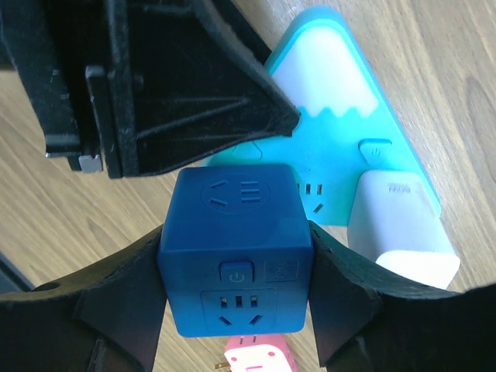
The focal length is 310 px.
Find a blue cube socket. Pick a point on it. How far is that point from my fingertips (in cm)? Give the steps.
Where the fingertips would meet: pixel (238, 227), depth: about 14.9 cm
Blue cube socket: pixel (236, 251), depth: about 11.0 cm
Forward = object depth - fingertip depth = 11.0 - 14.9 = -3.9 cm
Right of the fingertips: about 0.1 cm
Down from the fingertips: about 0.4 cm
Straight-line distance = sqrt(forward^2 + right^2 + down^2) = sqrt((-3.9)^2 + 0.1^2 + 0.4^2) = 3.9 cm
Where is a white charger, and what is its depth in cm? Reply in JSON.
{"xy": [395, 228], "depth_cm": 12.5}
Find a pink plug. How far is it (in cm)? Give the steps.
Position in the image: (264, 353)
Edges: (225, 353), (291, 353)
Size in pixels = 291 - 225 = 66 px
Physical size: about 5.9 cm
Depth = focal length * physical size / size in pixels = 310 * 5.9 / 66 = 27.7 cm
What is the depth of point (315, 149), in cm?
16.0
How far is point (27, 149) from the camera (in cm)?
24.1
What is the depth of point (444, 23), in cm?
16.8
